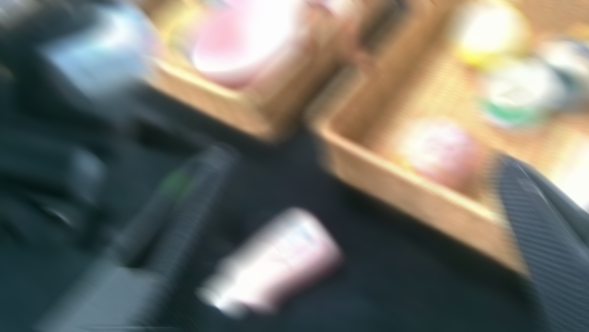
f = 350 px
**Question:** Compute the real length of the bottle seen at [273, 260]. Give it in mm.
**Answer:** About 116 mm.

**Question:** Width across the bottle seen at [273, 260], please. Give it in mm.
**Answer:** About 47 mm.

